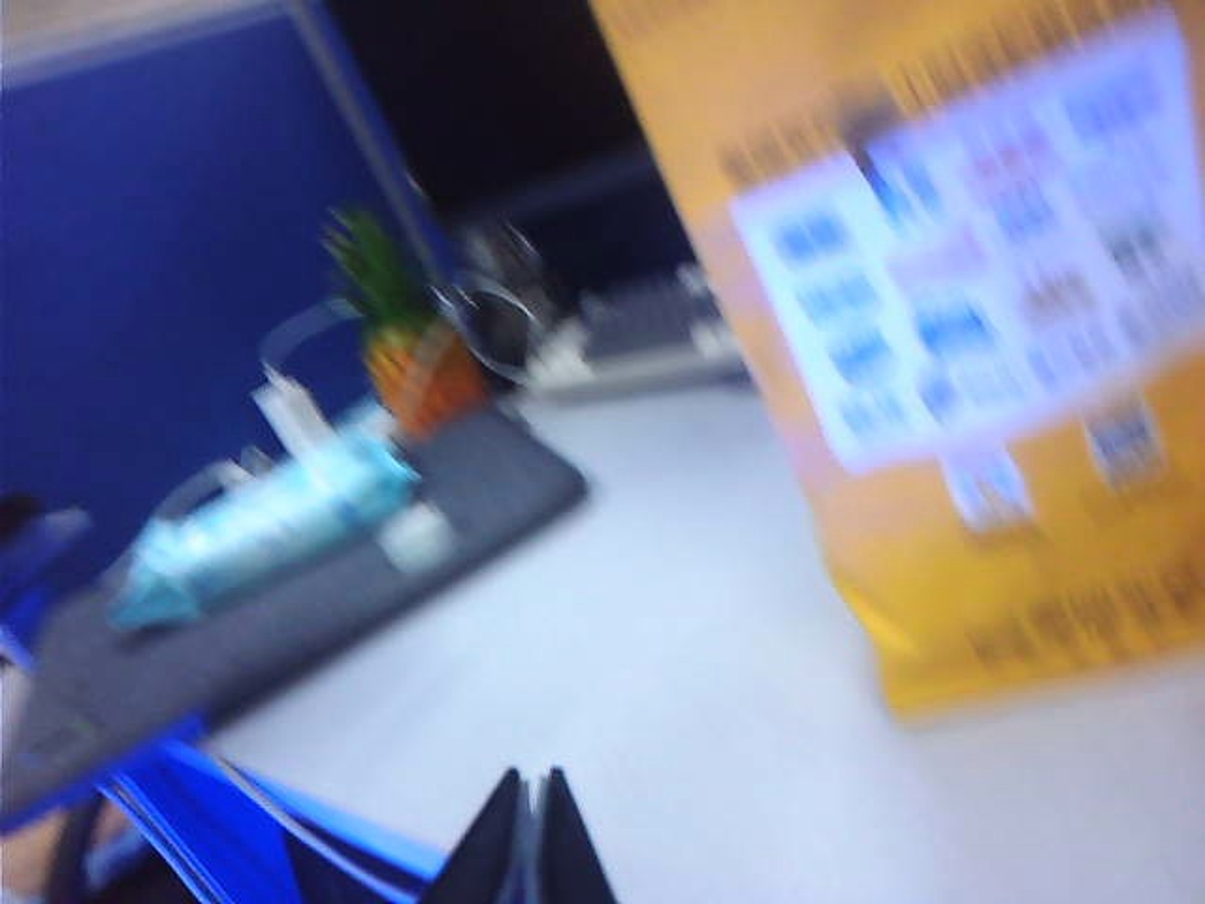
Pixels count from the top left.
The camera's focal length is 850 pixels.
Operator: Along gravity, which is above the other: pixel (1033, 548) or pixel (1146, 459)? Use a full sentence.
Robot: The one that's higher is pixel (1146, 459).
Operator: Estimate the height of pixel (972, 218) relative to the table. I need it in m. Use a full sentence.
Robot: Pixel (972, 218) is 0.179 m above the table.
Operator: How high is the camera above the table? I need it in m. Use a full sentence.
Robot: The camera is 0.250 m above the table.
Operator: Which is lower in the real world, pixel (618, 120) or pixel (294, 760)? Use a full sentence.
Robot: The one that's lower is pixel (294, 760).
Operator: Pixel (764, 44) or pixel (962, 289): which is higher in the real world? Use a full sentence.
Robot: Of pixel (764, 44) and pixel (962, 289), pixel (764, 44) is higher.
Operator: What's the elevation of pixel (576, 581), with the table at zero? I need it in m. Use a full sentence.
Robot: Measured up from the table, pixel (576, 581) is at 0.000 m.
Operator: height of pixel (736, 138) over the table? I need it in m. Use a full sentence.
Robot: Measured up from the table, pixel (736, 138) is at 0.221 m.
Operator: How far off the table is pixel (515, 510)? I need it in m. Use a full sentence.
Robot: Measured up from the table, pixel (515, 510) is at 0.024 m.
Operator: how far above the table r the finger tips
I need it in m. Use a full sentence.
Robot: The tool tip's height over the table is 0.186 m.
